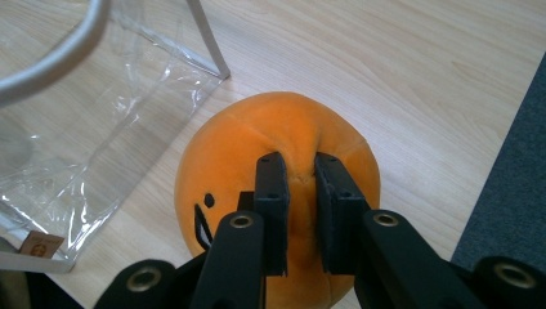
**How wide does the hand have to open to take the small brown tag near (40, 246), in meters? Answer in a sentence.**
The small brown tag near (40, 246) is roughly 0.025 m across.

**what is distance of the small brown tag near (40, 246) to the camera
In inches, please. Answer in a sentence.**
Along the camera's viewing axis, the small brown tag near (40, 246) is 8.7 in out.

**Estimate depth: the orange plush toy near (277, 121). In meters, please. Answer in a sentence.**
Measured from the camera, the orange plush toy near (277, 121) is 0.119 m away.

